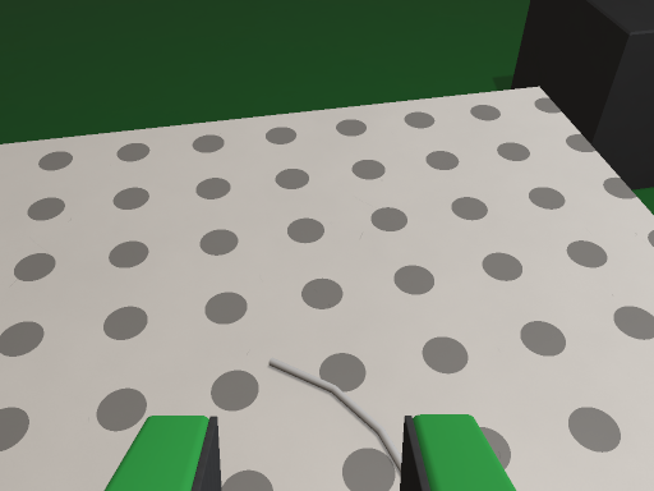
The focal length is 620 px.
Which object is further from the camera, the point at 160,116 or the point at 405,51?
the point at 405,51

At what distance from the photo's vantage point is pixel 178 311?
0.306 metres

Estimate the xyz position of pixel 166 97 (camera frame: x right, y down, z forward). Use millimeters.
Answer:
(-470, -432, 1826)

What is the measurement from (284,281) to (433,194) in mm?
111

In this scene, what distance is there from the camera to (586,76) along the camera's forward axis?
135.8 centimetres

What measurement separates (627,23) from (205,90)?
114.5 cm

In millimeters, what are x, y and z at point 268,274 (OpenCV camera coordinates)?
(-30, 15, 324)

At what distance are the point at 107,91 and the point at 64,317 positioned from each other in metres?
1.708

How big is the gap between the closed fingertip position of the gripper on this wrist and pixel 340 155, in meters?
0.324

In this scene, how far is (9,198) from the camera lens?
0.370 m

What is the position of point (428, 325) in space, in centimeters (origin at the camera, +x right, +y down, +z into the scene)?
(4.9, 3.8, 29.9)

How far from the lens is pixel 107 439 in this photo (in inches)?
10.09

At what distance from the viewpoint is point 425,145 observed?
40.9 cm

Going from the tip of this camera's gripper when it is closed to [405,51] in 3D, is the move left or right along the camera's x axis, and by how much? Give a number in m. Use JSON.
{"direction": "right", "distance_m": 0.259}

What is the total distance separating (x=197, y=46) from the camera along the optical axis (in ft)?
6.768

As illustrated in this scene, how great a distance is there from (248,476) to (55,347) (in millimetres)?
115

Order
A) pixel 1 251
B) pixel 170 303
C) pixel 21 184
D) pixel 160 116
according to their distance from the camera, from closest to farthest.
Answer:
pixel 170 303 → pixel 1 251 → pixel 21 184 → pixel 160 116

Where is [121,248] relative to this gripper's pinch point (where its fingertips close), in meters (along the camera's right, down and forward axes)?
(-0.109, -0.030, 0.249)

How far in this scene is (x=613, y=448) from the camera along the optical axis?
253 millimetres

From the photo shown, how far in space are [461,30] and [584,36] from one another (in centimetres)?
85.9

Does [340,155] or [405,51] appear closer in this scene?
[340,155]

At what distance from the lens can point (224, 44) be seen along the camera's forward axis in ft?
6.811

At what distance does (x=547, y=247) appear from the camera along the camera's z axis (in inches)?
13.33

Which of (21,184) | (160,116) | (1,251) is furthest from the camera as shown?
(160,116)

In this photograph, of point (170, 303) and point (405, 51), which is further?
point (405, 51)

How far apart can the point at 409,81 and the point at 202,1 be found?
3.060 ft
